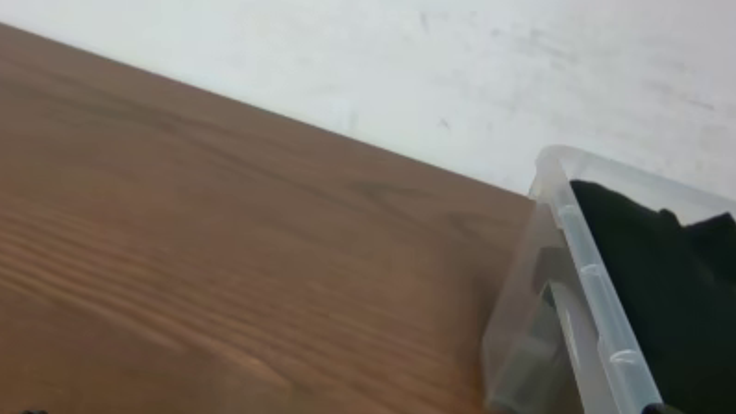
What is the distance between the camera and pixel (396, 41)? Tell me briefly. Depth: 57.1 centimeters.
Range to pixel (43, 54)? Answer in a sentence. The depth is 57.4 centimeters.
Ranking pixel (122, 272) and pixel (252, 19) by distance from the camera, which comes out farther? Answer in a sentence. My answer is pixel (252, 19).
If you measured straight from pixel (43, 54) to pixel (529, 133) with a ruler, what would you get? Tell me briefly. About 48.2 centimeters apart.
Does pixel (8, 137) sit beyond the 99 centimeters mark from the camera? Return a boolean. False
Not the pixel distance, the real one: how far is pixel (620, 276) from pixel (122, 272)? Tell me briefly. Roughly 27.2 centimeters in a straight line.
